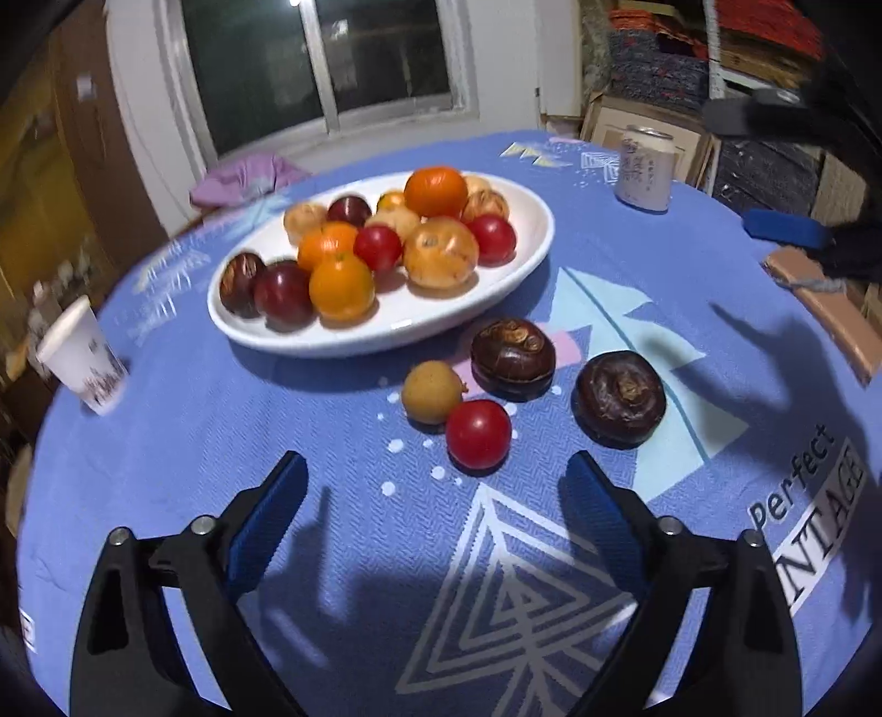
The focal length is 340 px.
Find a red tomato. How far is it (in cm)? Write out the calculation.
Location: (479, 427)
Edges: (479, 400), (479, 470)
Span in pixels = 470 - 400 = 70 px
Real span ~ 2.7 cm
Depth = focal length * real span / span in pixels = 340 * 2.7 / 70 = 13.1 cm
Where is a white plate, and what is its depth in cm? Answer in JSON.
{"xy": [433, 317], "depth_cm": 14.3}
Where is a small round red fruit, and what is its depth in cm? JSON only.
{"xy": [378, 245], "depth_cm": 18.6}
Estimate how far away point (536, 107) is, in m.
1.124
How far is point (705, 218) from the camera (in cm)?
26.9
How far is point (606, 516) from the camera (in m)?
0.079
